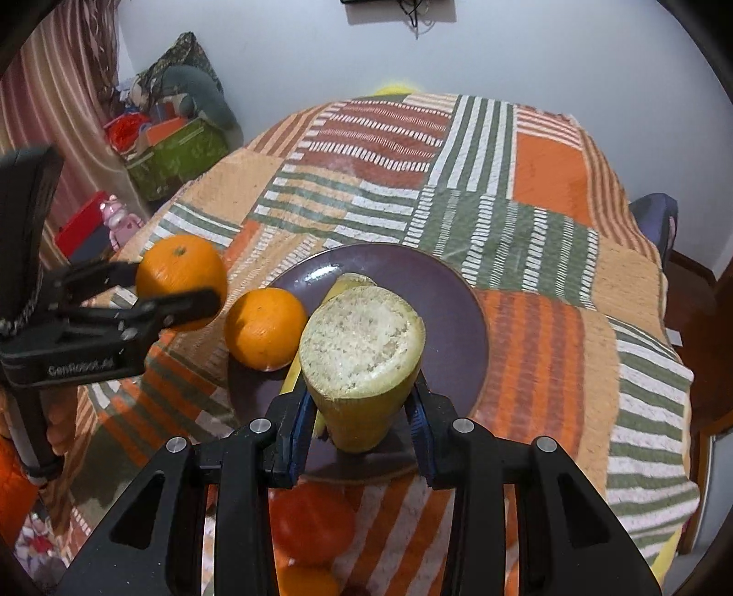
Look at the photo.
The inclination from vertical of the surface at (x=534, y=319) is 90°.
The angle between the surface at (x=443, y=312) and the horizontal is 16°.
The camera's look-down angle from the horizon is 47°.
